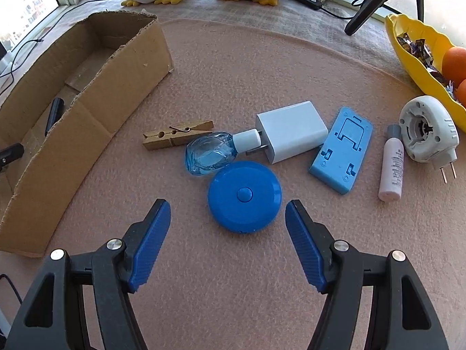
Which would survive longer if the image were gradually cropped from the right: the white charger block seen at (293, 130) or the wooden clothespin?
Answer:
The wooden clothespin
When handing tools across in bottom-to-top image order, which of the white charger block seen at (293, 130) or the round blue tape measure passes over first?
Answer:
The round blue tape measure
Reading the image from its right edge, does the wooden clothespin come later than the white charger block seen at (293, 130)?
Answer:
Yes
